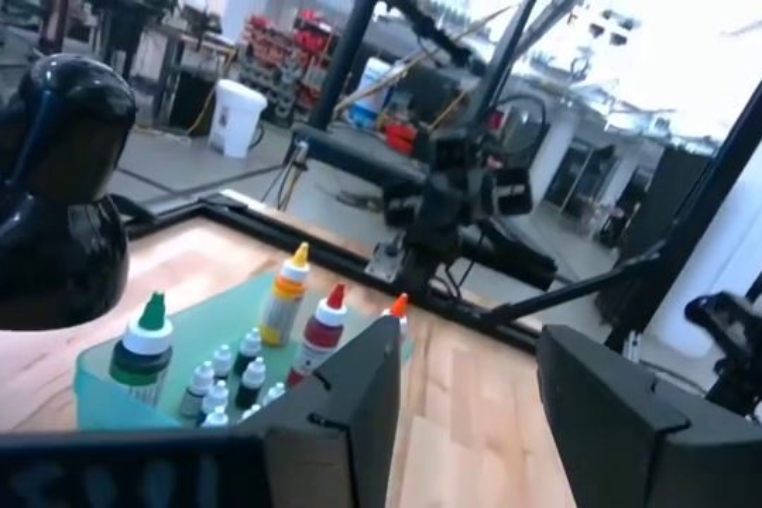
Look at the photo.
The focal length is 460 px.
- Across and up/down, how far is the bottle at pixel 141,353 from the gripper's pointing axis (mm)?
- Left 203 mm and down 106 mm
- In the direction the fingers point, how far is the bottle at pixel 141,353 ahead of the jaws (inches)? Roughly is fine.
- 6 in
